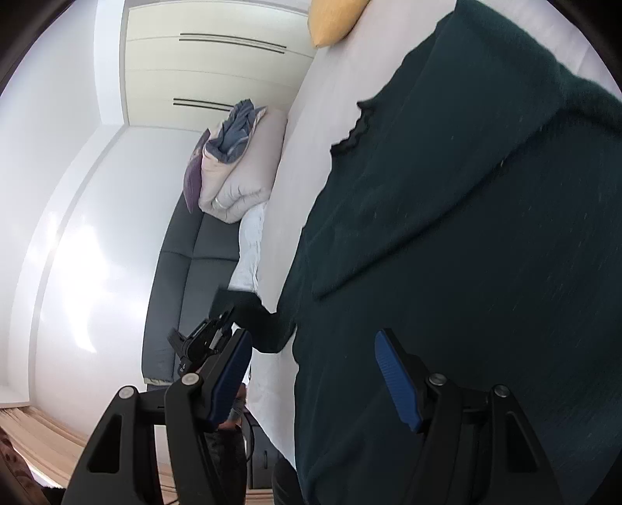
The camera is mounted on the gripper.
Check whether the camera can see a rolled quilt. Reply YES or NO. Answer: YES
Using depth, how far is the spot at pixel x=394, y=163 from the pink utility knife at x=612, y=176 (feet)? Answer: I don't see a pink utility knife.
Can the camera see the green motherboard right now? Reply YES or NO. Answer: NO
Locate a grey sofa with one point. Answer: x=182, y=280
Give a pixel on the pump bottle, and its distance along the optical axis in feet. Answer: I can't tell, because I don't see any pump bottle.
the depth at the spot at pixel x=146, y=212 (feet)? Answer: The depth is 5.7 feet.
